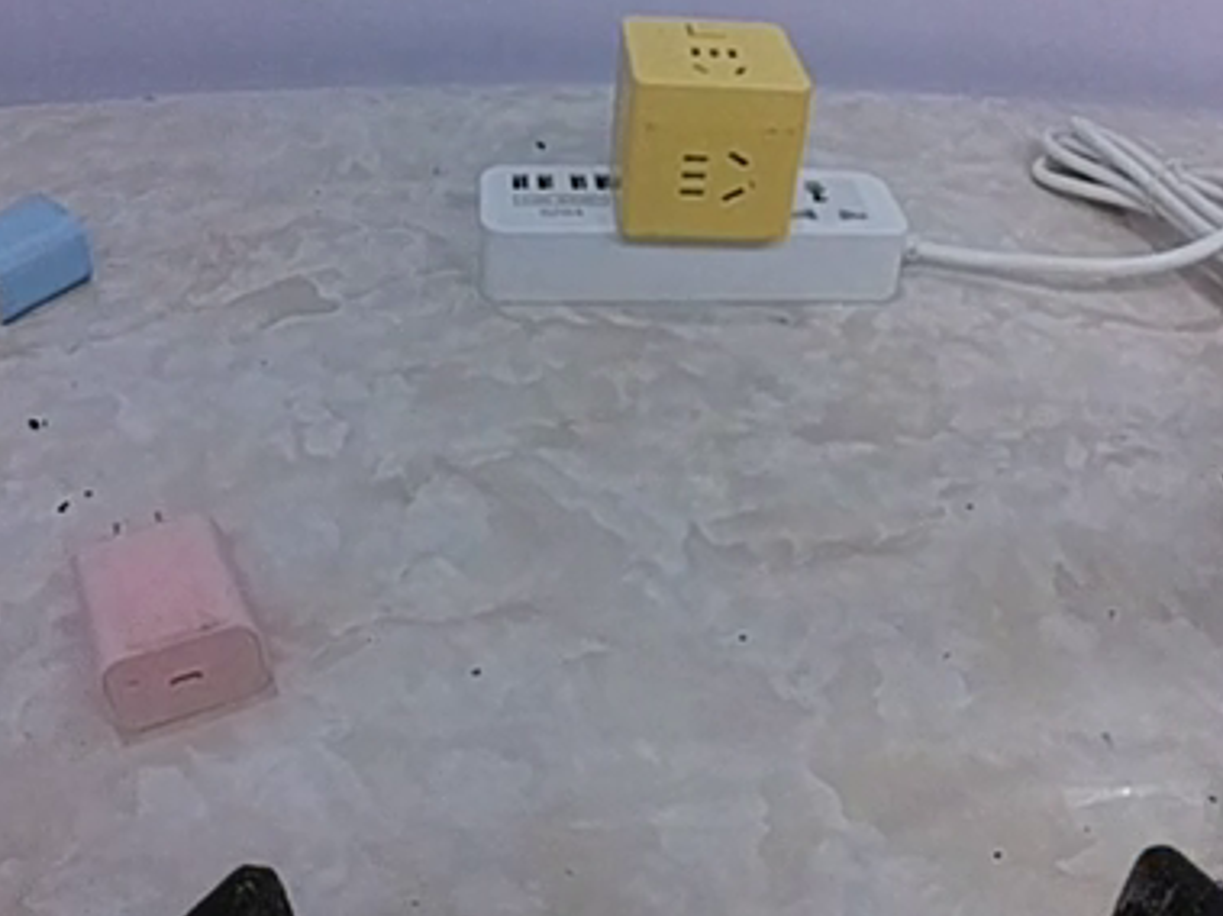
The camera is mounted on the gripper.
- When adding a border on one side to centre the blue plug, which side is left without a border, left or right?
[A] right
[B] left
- A
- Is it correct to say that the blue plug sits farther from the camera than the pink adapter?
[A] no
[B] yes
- B
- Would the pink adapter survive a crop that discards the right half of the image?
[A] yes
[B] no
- A
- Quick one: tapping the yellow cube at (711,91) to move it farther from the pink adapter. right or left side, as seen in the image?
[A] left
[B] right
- A
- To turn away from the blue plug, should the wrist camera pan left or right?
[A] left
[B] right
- B
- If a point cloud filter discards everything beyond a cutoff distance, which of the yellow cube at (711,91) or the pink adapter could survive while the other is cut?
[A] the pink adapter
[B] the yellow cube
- A
